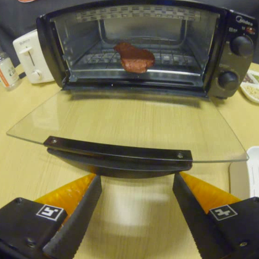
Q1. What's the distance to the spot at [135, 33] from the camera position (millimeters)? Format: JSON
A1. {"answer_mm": 332}

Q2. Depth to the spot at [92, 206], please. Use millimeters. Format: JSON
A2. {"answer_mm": 114}

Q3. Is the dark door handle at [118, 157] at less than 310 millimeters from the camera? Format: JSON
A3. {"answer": true}

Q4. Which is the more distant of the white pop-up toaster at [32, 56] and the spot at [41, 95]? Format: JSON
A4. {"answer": "spot at [41, 95]"}

